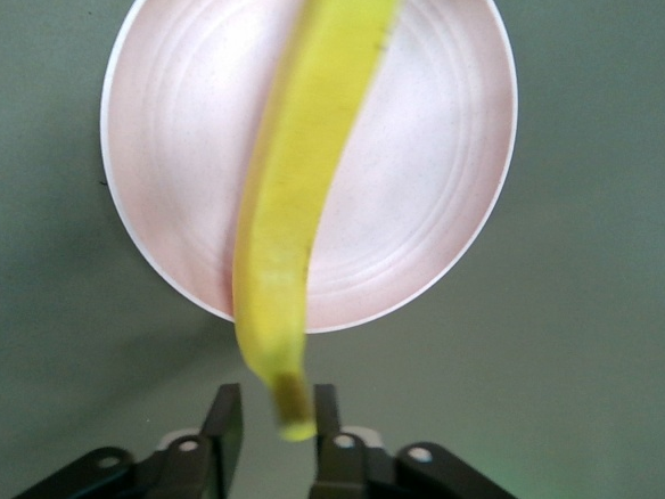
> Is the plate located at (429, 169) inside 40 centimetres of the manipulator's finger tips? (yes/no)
yes
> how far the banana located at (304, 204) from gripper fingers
About 0.080 metres straight-line.
